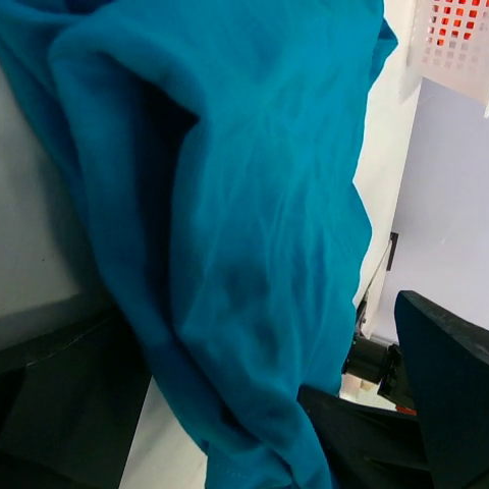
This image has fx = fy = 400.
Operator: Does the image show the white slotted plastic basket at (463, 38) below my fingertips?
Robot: No.
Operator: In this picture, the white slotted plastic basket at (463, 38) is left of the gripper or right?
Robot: Right.
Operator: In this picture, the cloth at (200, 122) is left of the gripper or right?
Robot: Left.
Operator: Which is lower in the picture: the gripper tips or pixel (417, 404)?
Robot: Pixel (417, 404).
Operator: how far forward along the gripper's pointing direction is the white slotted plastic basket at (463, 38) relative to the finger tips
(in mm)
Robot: Roughly 359 mm.
